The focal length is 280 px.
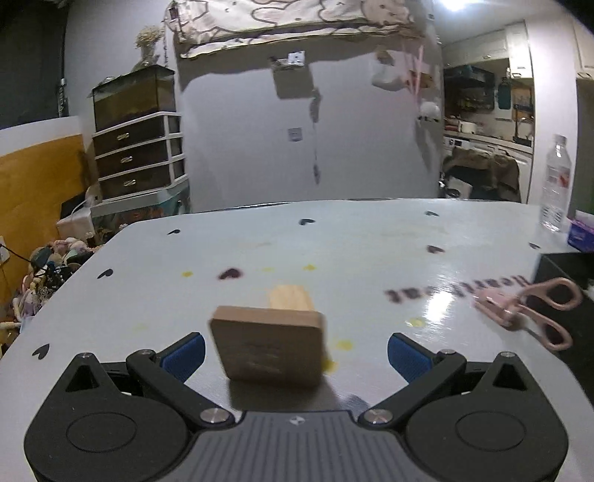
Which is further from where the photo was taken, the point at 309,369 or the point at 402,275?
the point at 402,275

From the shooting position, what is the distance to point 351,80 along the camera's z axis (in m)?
0.897

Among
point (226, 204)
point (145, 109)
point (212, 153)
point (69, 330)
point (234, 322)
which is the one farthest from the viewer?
point (226, 204)

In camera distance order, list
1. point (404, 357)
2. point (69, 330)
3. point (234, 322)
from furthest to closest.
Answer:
1. point (69, 330)
2. point (234, 322)
3. point (404, 357)

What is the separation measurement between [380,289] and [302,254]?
12.4cm

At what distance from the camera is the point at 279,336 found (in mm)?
164

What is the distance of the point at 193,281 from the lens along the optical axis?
32.9 cm

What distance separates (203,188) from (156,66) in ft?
1.863

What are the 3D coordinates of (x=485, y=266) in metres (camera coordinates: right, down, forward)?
(0.260, -0.007, 0.318)

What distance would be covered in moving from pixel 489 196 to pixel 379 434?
4.444 feet

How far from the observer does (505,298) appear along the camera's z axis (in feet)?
0.732

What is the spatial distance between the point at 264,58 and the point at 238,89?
0.167 meters

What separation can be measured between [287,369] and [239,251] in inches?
9.69

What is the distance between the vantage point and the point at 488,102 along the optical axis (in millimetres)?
2013

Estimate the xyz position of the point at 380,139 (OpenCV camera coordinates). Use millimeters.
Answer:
(349, -543, 1023)

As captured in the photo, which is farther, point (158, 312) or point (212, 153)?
point (212, 153)

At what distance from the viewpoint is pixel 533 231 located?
41.4 cm

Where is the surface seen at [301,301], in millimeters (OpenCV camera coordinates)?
(4, 27, 242)

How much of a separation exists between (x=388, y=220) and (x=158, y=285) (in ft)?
1.274

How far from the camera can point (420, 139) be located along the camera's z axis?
101.2 cm

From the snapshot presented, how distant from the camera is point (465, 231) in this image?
420 millimetres

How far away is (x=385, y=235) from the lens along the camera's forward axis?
1.357 feet

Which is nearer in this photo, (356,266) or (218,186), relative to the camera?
(356,266)
